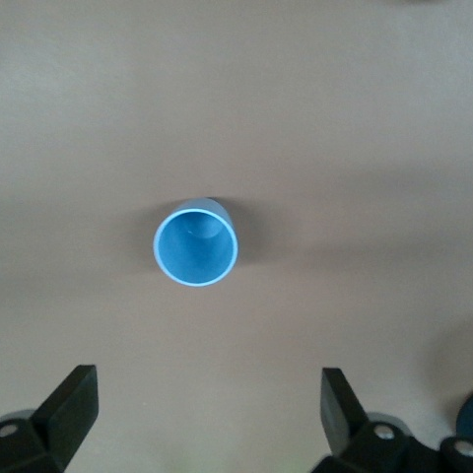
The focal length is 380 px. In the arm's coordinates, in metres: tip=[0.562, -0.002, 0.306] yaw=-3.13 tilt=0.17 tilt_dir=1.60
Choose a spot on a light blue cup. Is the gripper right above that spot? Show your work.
Light blue cup: at (194, 246)
Where the gripper would land: (225, 214)
Offset right in the image ≈ -0.036 m
Offset up in the image ≈ -0.034 m
Image right, in the arm's axes = (cos(yaw), sin(yaw)) = (cos(-3.13), sin(-3.13)) = (-1.000, -0.012)
Image up, in the arm's axes = (-sin(yaw), cos(yaw)) = (0.012, -1.000)
Move = offset right × image right + offset up × image up = -0.036 × (-1.000, -0.012) + (-0.034) × (0.012, -1.000) = (0.036, 0.034) m
New position = tip + move = (0.562, -0.002) + (0.036, 0.034) = (0.598, 0.032) m
Distance to move = √(0.036² + 0.034²) = 0.050 m
Lined up (within 0.02 m)? 0.050 ≥ 0.02, so no
